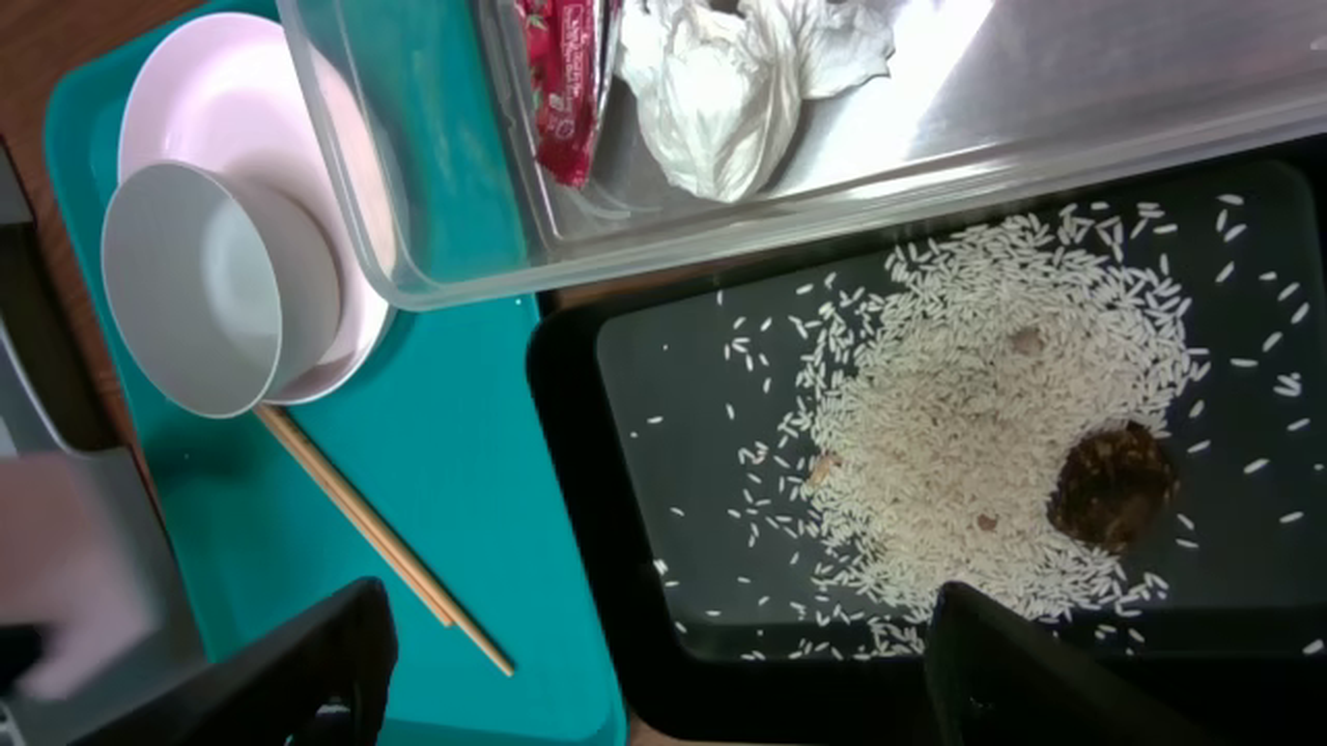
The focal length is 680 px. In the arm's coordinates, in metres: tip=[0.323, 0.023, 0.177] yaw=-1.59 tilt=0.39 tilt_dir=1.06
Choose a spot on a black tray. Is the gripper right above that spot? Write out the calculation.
Black tray: pixel (1240, 612)
Going straight down, the gripper lands at: (822, 354)
Gap right in the image ≈ 0.147 m
Gap up in the image ≈ -0.078 m
Image right, in the arm's axes = (cos(yaw), sin(yaw)) = (cos(-1.59), sin(-1.59)) = (-0.019, -1.000)
Image up, in the arm's axes = (-sin(yaw), cos(yaw)) = (1.000, -0.019)
Move = gap right * image right + gap up * image up = 0.147 * (-0.019, -1.000) + (-0.078) * (1.000, -0.019) = (-0.081, -0.146) m
New position = tip + move = (0.323, 0.023) + (-0.081, -0.146) = (0.242, -0.123) m
Length of the move = sqrt((-0.081)^2 + (-0.146)^2) = 0.167 m
Lined up (within 0.02 m)? 0.167 >= 0.02, so no
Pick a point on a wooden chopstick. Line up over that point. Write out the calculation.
Wooden chopstick: pixel (287, 434)
Going straight down, the gripper lands at: (822, 354)
Gap right in the image ≈ -0.286 m
Gap up in the image ≈ -0.068 m
Image right, in the arm's axes = (cos(yaw), sin(yaw)) = (cos(-1.59), sin(-1.59)) = (-0.019, -1.000)
Image up, in the arm's axes = (-sin(yaw), cos(yaw)) = (1.000, -0.019)
Move = gap right * image right + gap up * image up = -0.286 * (-0.019, -1.000) + (-0.068) * (1.000, -0.019) = (-0.063, 0.287) m
New position = tip + move = (0.323, 0.023) + (-0.063, 0.287) = (0.260, 0.310) m
Length of the move = sqrt((-0.063)^2 + 0.287^2) = 0.294 m
Already lined up (within 0.02 m)? 0.294 >= 0.02, so no
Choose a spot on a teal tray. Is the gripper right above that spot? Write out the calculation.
Teal tray: pixel (426, 427)
Going straight down, the gripper lands at: (822, 354)
Gap right in the image ≈ -0.195 m
Gap up in the image ≈ -0.056 m
Image right, in the arm's axes = (cos(yaw), sin(yaw)) = (cos(-1.59), sin(-1.59)) = (-0.019, -1.000)
Image up, in the arm's axes = (-sin(yaw), cos(yaw)) = (1.000, -0.019)
Move = gap right * image right + gap up * image up = -0.195 * (-0.019, -1.000) + (-0.056) * (1.000, -0.019) = (-0.052, 0.196) m
New position = tip + move = (0.323, 0.023) + (-0.052, 0.196) = (0.271, 0.219) m
Length of the move = sqrt((-0.052)^2 + 0.196^2) = 0.203 m
Lined up (within 0.02 m)? 0.203 >= 0.02, so no
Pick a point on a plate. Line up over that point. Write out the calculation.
Plate: pixel (214, 112)
Going straight down, the gripper lands at: (822, 354)
Gap right in the image ≈ -0.306 m
Gap up in the image ≈ 0.100 m
Image right, in the arm's axes = (cos(yaw), sin(yaw)) = (cos(-1.59), sin(-1.59)) = (-0.019, -1.000)
Image up, in the arm's axes = (-sin(yaw), cos(yaw)) = (1.000, -0.019)
Move = gap right * image right + gap up * image up = -0.306 * (-0.019, -1.000) + 0.100 * (1.000, -0.019) = (0.106, 0.304) m
New position = tip + move = (0.323, 0.023) + (0.106, 0.304) = (0.429, 0.327) m
Length of the move = sqrt(0.106^2 + 0.304^2) = 0.322 m
Already lined up (within 0.02 m)? 0.322 >= 0.02, so no
